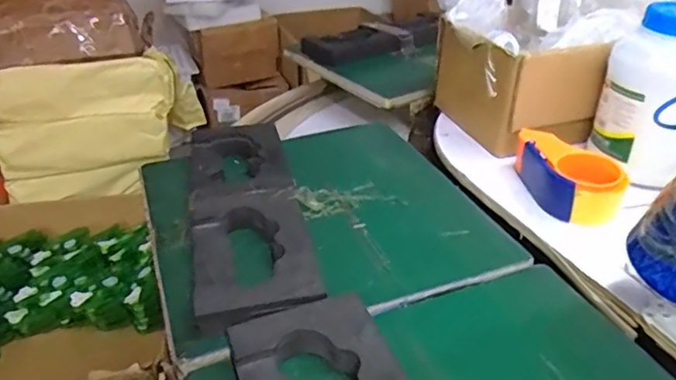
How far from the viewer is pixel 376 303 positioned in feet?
1.860

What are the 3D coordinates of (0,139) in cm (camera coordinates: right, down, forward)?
(-120.5, -18.1, 198.1)

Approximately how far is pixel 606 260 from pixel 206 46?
76.94 inches

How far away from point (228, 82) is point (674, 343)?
2101 mm

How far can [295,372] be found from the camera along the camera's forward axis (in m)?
0.483

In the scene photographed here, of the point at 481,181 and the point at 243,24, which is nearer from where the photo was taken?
the point at 481,181

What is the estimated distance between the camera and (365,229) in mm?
682

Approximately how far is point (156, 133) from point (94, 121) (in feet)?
0.741

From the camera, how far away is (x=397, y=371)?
45.6 cm

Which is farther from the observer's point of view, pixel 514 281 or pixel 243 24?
pixel 243 24

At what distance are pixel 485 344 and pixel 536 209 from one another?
0.785 feet

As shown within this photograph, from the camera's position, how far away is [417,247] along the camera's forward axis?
2.137ft

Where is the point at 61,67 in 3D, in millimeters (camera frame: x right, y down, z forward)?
(-938, -414, 1884)

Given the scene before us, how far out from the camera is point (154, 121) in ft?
6.565

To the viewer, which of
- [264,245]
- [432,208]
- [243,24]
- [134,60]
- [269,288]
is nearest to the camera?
[269,288]

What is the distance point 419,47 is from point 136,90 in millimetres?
1163

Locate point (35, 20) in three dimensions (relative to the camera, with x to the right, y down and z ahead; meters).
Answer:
(-0.962, -0.538, 1.764)

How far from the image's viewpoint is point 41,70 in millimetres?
1877

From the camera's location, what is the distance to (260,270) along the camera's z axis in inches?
22.50

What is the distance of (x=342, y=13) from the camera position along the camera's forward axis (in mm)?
2453

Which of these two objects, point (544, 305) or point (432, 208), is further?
point (432, 208)

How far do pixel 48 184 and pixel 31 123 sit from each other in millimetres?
228

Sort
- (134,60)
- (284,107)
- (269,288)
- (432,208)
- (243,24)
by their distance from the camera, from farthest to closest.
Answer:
(243,24)
(134,60)
(284,107)
(432,208)
(269,288)
